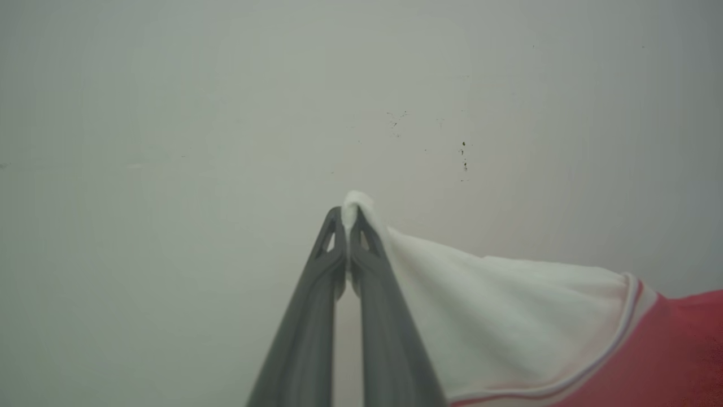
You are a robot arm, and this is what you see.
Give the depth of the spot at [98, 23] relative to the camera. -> That's 0.332 m.
